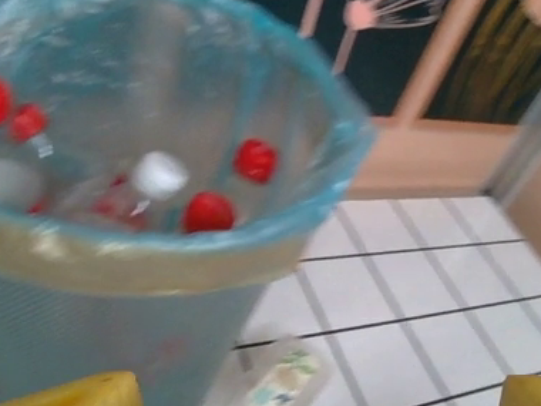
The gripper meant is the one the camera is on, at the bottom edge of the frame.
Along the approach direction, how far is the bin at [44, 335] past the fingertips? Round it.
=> 15 cm
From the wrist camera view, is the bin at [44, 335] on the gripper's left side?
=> yes
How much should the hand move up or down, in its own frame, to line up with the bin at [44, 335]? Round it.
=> 12 cm down
